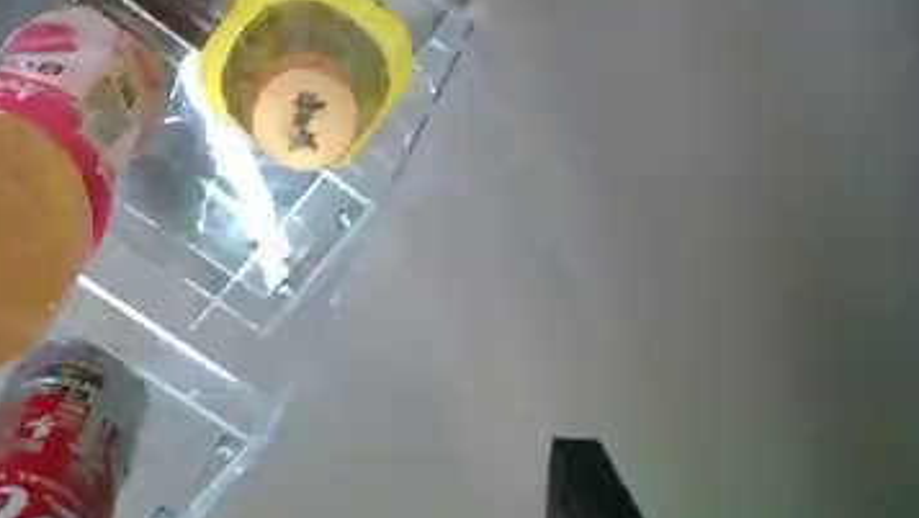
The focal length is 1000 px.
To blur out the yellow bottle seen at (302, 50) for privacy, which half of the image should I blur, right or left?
left
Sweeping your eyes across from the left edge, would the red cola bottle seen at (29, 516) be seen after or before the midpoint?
before
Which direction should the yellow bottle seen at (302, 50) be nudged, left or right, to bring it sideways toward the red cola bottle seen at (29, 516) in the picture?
left
